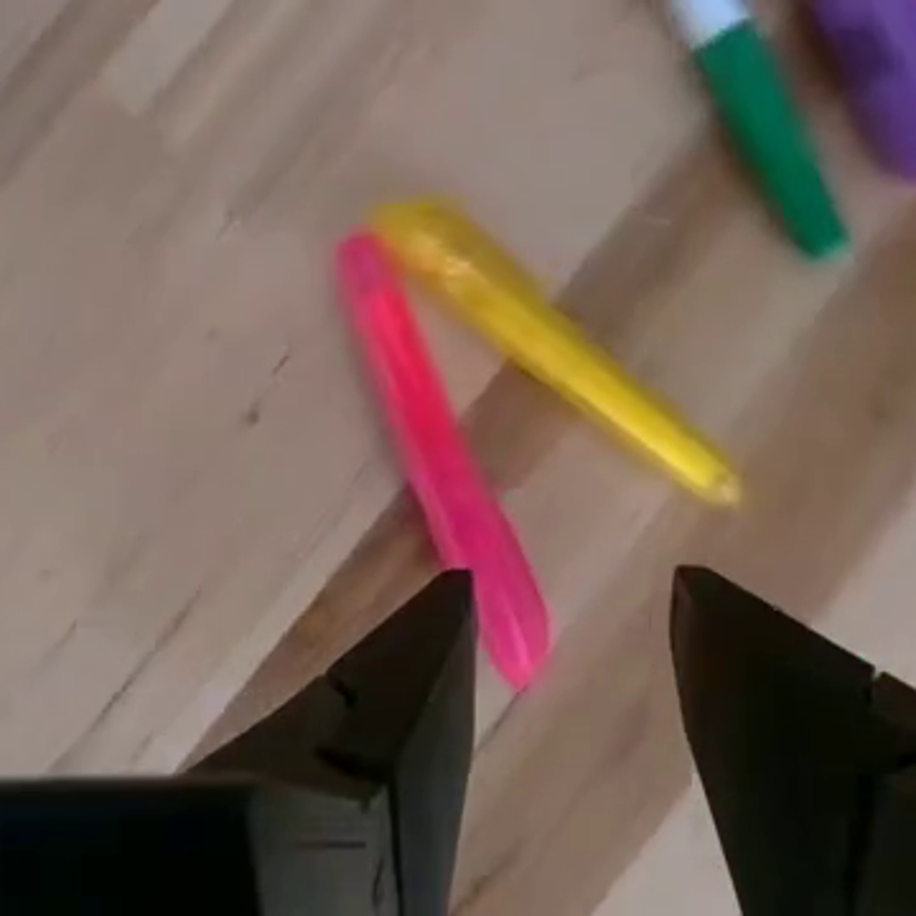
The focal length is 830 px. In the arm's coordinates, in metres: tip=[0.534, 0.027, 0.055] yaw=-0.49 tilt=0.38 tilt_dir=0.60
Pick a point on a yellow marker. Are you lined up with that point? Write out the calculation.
Yellow marker: at (550, 354)
Where the gripper would land: (507, 547)
Error right in the image ≈ 0.007 m
Error up in the image ≈ 0.036 m
Image right, in the arm's axes = (cos(yaw), sin(yaw)) = (cos(-0.49), sin(-0.49)) = (0.882, -0.471)
Image up, in the arm's axes = (-sin(yaw), cos(yaw)) = (0.471, 0.882)
Move = error right × image right + error up × image up = 0.007 × (0.882, -0.471) + 0.036 × (0.471, 0.882) = (0.023, 0.028) m
New position = tip + move = (0.534, 0.027) + (0.023, 0.028) = (0.557, 0.055) m
Distance to move = √(0.023² + 0.028²) = 0.036 m
Lined up (within 0.02 m)? 0.036 ≥ 0.02, so no
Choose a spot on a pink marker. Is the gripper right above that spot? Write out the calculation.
Pink marker: at (436, 459)
Where the gripper would land: (507, 547)
Error right in the image ≈ -0.015 m
Error up in the image ≈ 0.017 m
Image right, in the arm's axes = (cos(yaw), sin(yaw)) = (cos(-0.49), sin(-0.49)) = (0.882, -0.471)
Image up, in the arm's axes = (-sin(yaw), cos(yaw)) = (0.471, 0.882)
Move = error right × image right + error up × image up = -0.015 × (0.882, -0.471) + 0.017 × (0.471, 0.882) = (-0.005, 0.022) m
New position = tip + move = (0.534, 0.027) + (-0.005, 0.022) = (0.529, 0.049) m
Distance to move = √((-0.005)² + 0.022²) = 0.023 m
Lined up (within 0.02 m)? 0.023 ≥ 0.02, so no
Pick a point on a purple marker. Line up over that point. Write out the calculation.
Purple marker: at (896, 92)
Where the gripper would land: (507, 547)
Error right in the image ≈ 0.072 m
Error up in the image ≈ 0.087 m
Image right, in the arm's axes = (cos(yaw), sin(yaw)) = (cos(-0.49), sin(-0.49)) = (0.882, -0.471)
Image up, in the arm's axes = (-sin(yaw), cos(yaw)) = (0.471, 0.882)
Move = error right × image right + error up × image up = 0.072 × (0.882, -0.471) + 0.087 × (0.471, 0.882) = (0.104, 0.043) m
New position = tip + move = (0.534, 0.027) + (0.104, 0.043) = (0.638, 0.070) m
Distance to move = √(0.104² + 0.043²) = 0.113 m
Lined up before the move (within 0.02 m)? 0.113 ≥ 0.02, so no
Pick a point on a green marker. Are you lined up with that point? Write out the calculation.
Green marker: at (764, 128)
Where the gripper would land: (507, 547)
Error right in the image ≈ 0.048 m
Error up in the image ≈ 0.081 m
Image right, in the arm's axes = (cos(yaw), sin(yaw)) = (cos(-0.49), sin(-0.49)) = (0.882, -0.471)
Image up, in the arm's axes = (-sin(yaw), cos(yaw)) = (0.471, 0.882)
Move = error right × image right + error up × image up = 0.048 × (0.882, -0.471) + 0.081 × (0.471, 0.882) = (0.080, 0.049) m
New position = tip + move = (0.534, 0.027) + (0.080, 0.049) = (0.614, 0.076) m
Distance to move = √(0.080² + 0.049²) = 0.094 m
Lined up (within 0.02 m)? 0.094 ≥ 0.02, so no
